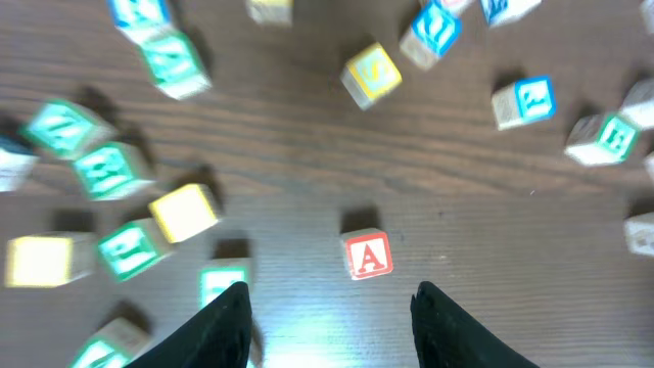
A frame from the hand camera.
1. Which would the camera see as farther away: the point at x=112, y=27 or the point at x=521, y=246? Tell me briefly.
It would be the point at x=521, y=246.
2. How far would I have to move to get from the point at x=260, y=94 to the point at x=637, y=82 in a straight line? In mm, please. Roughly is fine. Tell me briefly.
It comes to 332 millimetres.
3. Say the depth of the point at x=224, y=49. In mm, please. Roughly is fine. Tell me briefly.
250 millimetres, roughly.
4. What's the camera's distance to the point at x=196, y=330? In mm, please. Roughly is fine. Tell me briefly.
65 millimetres from the camera.
